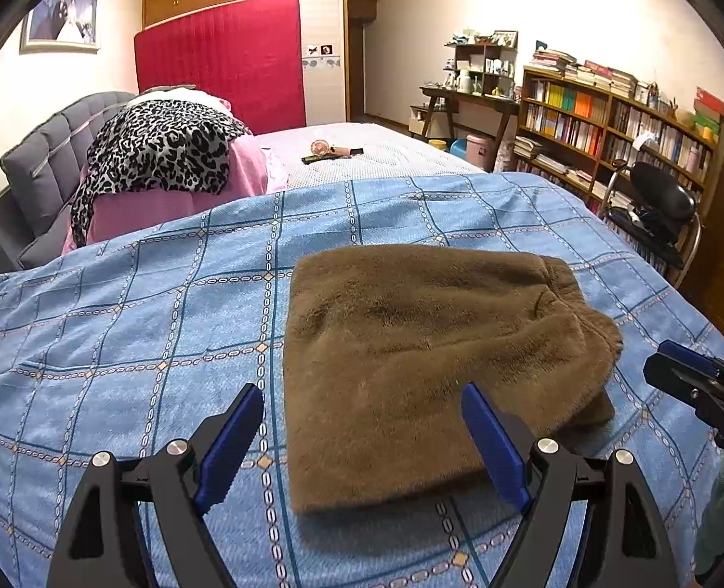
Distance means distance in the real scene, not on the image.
How much is the distance from point (366, 78) to point (296, 170)?
=> 491.7 cm.
For this image, determine the depth of point (445, 83).
=> 242.3 cm.
How much distance separates the camera from the blue checked bedspread near (150, 325)?
=> 31.6 cm.
How far into the scene is point (524, 439), counting from the camera?
=> 7.3 cm.
Tell me the distance from the viewpoint to the dark wooden desk near (463, 97).
=> 221.5 cm.
What is the true 3D distance from the dark wooden desk near (463, 97) to the pale grey sheet near (386, 157)?
=> 163.8 cm.
Which has the larger depth value, point (150, 331) or the pale grey sheet near (386, 157)?
=> The pale grey sheet near (386, 157).
